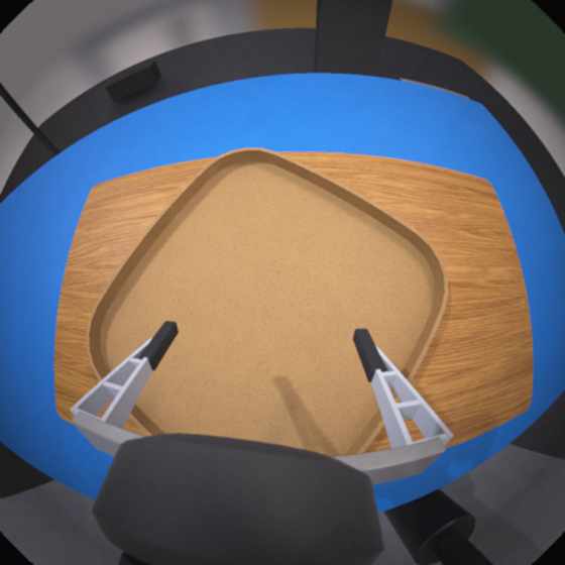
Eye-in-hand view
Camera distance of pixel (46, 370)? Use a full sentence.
In this image, the depth of pixel (46, 370) is roughly 18.6 centimeters.
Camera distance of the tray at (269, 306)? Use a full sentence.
In this image, the depth of the tray at (269, 306) is roughly 20.0 centimeters.
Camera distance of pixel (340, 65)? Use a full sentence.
In this image, the depth of pixel (340, 65) is roughly 77.4 centimeters.
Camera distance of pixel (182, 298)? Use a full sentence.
In this image, the depth of pixel (182, 298) is roughly 20.4 centimeters.
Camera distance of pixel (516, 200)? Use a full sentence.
In this image, the depth of pixel (516, 200) is roughly 23.4 centimeters.
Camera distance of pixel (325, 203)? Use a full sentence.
In this image, the depth of pixel (325, 203) is roughly 22.6 centimeters.
